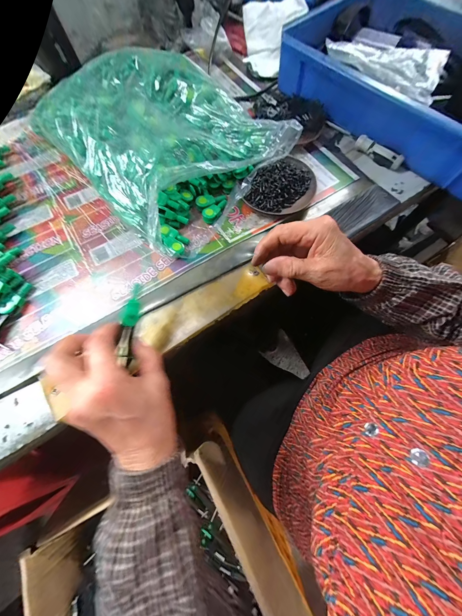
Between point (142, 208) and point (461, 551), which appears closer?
point (461, 551)

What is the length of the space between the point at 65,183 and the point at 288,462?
0.557 meters

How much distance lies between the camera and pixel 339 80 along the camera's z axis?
33.9cm

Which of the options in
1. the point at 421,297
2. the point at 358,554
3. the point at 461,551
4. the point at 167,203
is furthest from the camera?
the point at 167,203

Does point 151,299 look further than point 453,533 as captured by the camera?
Yes

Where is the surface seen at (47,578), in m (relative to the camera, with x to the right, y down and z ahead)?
(-0.265, 0.390, 0.317)

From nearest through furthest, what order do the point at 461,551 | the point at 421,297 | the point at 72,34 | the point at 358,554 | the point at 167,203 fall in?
the point at 461,551 < the point at 358,554 < the point at 421,297 < the point at 167,203 < the point at 72,34

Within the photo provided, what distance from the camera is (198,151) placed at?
0.301 m

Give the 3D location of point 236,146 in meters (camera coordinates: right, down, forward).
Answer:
(0.008, -0.229, 0.312)

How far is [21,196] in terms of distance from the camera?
0.348 m

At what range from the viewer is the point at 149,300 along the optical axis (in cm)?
28.1

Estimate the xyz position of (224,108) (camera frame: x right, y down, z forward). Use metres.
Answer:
(-0.010, -0.282, 0.312)

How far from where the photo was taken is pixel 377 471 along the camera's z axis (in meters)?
0.191

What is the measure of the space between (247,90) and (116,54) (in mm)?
238

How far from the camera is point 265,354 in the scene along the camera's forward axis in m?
0.890

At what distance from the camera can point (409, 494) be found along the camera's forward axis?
164 millimetres

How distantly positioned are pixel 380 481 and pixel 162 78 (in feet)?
1.787

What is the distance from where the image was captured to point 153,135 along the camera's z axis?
1.041 ft

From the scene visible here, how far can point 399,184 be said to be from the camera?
1.126 ft

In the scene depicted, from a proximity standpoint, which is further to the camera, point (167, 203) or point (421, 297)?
point (167, 203)

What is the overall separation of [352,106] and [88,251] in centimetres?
46.0

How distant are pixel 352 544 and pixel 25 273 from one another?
0.456 meters
